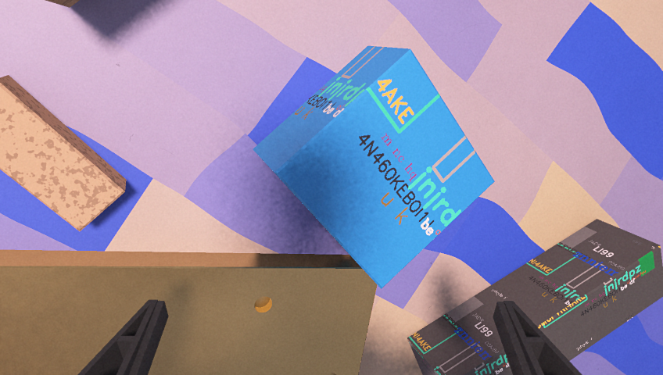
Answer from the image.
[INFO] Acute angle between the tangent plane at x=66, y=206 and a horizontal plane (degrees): 0
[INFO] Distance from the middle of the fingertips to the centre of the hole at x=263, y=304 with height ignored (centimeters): 3.2
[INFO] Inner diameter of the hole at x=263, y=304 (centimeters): 0.8
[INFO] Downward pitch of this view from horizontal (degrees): 63
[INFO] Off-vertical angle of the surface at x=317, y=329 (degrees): 90
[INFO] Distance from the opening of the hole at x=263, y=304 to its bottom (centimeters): 0.5
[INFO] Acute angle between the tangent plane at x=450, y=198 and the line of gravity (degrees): 90
